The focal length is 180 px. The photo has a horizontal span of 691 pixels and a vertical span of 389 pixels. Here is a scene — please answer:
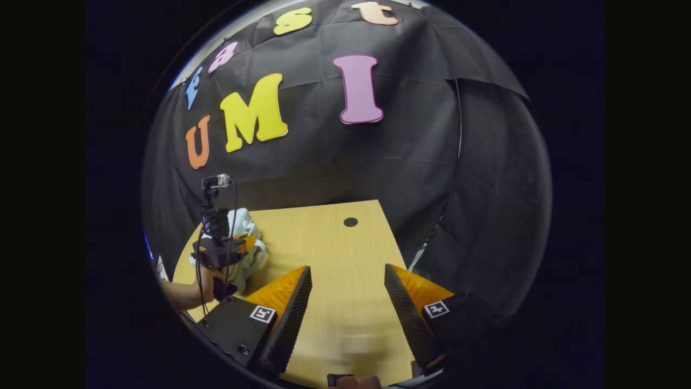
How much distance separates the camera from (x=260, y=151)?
0.643 meters

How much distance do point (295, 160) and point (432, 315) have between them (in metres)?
0.713

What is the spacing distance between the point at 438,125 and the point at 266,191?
84.8cm

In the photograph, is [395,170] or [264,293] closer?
[264,293]

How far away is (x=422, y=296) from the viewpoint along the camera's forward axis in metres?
0.092

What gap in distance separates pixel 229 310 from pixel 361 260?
503 mm

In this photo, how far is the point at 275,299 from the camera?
94 millimetres

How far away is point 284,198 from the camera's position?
2.549 feet

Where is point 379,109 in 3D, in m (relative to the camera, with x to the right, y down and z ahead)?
(0.144, -0.438, 0.568)

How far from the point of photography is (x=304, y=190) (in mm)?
758

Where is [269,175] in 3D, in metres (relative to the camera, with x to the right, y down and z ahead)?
(-0.313, -0.174, 0.703)

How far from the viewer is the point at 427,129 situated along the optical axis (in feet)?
2.079

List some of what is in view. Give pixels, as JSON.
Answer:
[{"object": "suitcase", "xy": [241, 220]}]

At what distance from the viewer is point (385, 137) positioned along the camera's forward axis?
645mm

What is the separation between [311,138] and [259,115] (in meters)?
0.251

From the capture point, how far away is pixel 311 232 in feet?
2.166

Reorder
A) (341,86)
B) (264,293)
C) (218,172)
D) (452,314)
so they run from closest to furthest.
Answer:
1. (452,314)
2. (264,293)
3. (341,86)
4. (218,172)

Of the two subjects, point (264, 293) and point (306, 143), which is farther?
point (306, 143)
